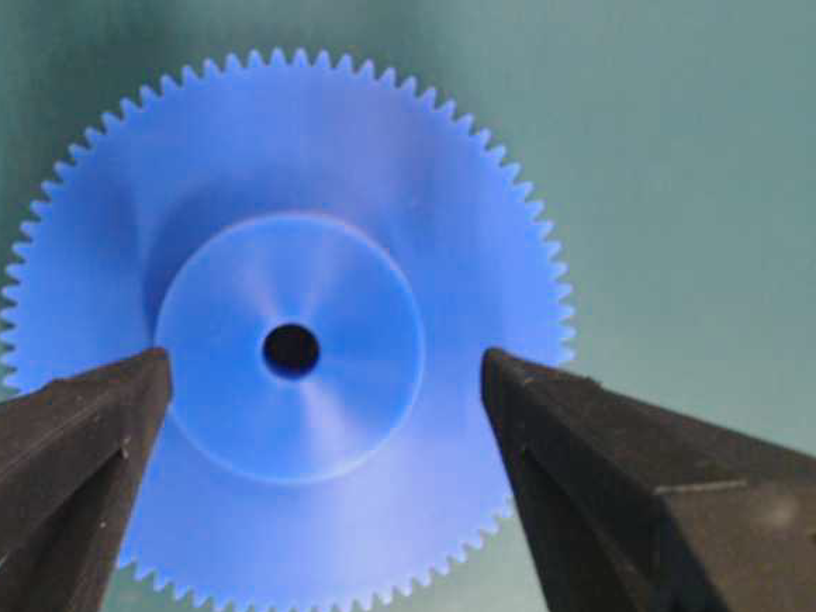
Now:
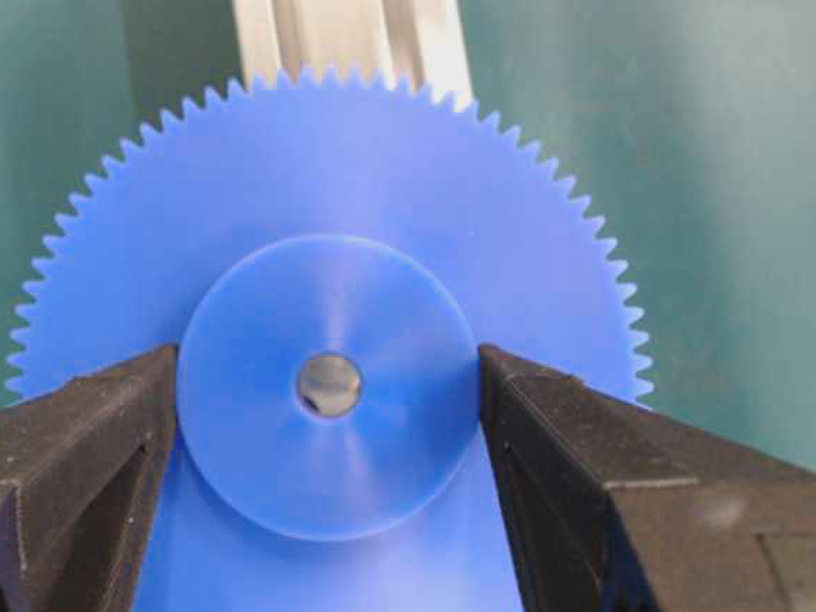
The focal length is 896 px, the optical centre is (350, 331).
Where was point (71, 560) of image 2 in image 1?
on the gripper
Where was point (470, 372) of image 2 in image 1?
moved
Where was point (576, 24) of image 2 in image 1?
out of view
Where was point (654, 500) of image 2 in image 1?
on the gripper
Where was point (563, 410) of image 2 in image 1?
on the gripper
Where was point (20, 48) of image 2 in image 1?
out of view
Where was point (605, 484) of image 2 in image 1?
on the gripper
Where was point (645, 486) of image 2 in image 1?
on the gripper
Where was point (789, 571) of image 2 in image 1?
on the gripper
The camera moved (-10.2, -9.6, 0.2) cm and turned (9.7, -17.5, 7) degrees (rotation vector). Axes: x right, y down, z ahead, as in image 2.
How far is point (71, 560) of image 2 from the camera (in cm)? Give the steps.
Match in image 1: it moves with the camera, so can't triangulate
Depth by eye ≈ 12.7 cm
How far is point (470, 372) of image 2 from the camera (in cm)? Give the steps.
Match in image 1: it moved, so can't triangulate
Depth by eye ≈ 15.9 cm
